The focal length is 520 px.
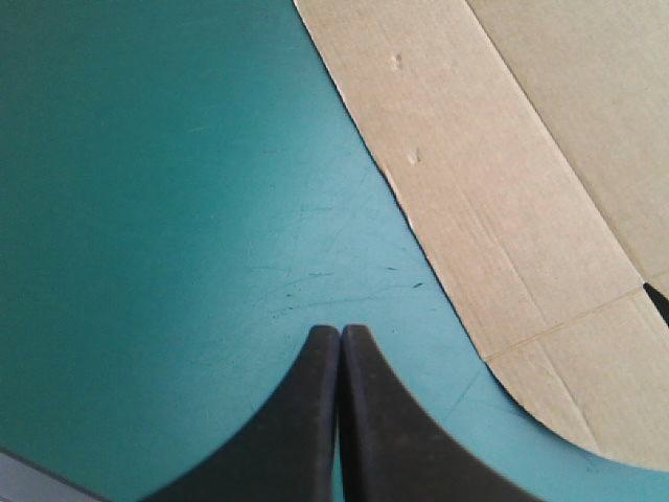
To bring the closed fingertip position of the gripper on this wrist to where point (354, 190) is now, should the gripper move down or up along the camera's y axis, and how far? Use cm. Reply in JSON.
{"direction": "up", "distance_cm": 5.5}

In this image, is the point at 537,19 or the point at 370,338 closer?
the point at 370,338

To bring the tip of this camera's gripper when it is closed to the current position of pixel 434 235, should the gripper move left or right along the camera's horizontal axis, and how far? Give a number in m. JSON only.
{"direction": "right", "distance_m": 0.061}

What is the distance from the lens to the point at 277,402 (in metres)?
0.09

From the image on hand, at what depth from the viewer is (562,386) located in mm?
296

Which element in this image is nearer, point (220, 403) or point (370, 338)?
point (370, 338)

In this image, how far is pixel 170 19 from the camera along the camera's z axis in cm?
35.5

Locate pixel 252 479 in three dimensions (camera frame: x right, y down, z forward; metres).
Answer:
(-0.010, 0.031, 0.063)

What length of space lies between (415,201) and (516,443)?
0.488ft

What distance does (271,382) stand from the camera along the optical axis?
29.7cm

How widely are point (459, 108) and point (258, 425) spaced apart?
295 mm

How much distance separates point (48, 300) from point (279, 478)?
29.5 cm

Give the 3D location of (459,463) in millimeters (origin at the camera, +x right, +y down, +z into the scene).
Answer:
(17, 31, 68)

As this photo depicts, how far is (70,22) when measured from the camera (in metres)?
0.35

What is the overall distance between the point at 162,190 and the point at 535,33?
10.53 inches

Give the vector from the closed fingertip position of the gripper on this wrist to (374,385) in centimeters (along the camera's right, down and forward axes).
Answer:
(0.6, -0.4, -3.2)

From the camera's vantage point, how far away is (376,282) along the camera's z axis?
310 mm

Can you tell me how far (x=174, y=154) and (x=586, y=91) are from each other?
0.27 meters

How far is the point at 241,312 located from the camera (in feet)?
1.00

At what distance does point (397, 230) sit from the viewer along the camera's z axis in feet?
1.04

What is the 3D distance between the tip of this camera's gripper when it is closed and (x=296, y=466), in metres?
0.06

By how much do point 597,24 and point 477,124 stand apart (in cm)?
11.3

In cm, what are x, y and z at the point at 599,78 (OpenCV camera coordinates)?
(17.5, -9.7, 34.2)

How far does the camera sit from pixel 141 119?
1.109ft

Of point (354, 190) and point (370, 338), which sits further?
point (354, 190)
